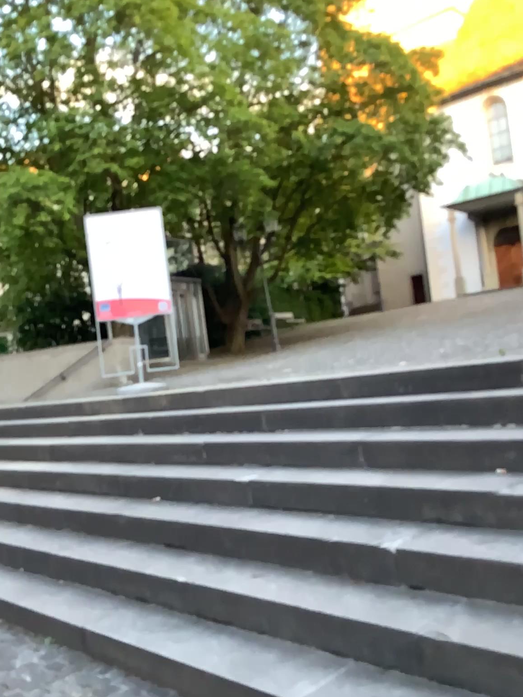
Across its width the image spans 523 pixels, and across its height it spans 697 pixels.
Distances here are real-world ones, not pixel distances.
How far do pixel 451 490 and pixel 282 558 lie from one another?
0.80 metres

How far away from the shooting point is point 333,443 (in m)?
4.00

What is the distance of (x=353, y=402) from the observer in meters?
4.29

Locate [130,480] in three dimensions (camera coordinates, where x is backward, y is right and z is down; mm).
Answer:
(-4760, -877, 885)

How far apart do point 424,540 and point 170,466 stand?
2254mm

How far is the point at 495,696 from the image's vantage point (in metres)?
2.14

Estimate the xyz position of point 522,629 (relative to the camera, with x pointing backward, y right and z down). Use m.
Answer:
(-2.23, 0.80, 0.87)

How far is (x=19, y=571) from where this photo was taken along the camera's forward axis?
4222 mm

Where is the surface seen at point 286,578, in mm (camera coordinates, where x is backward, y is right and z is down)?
(-3014, 103, 969)

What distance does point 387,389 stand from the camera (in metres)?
4.17

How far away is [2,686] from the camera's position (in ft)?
9.82

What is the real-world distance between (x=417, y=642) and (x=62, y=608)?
192 cm

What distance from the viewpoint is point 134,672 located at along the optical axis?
114 inches

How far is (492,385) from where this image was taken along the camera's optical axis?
11.9ft

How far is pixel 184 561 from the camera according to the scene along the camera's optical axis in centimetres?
348

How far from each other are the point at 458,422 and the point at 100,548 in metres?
2.06
